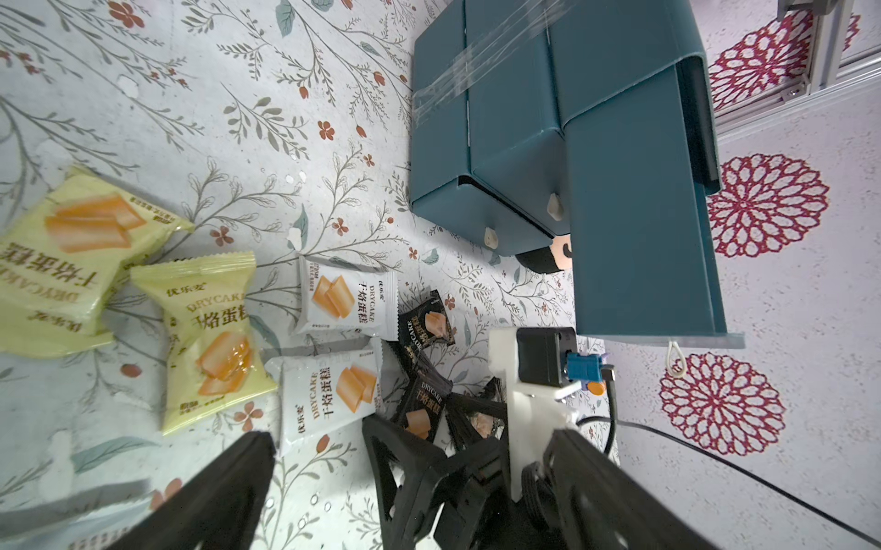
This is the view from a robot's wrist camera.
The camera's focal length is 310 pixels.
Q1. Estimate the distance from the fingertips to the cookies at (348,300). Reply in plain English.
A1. Distance from the fingertips to the cookies at (348,300): 0.15 meters.

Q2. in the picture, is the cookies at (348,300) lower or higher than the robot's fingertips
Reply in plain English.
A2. The cookies at (348,300) is higher in the picture.

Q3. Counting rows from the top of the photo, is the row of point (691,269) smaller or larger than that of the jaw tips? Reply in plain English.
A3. The row number is smaller for point (691,269).

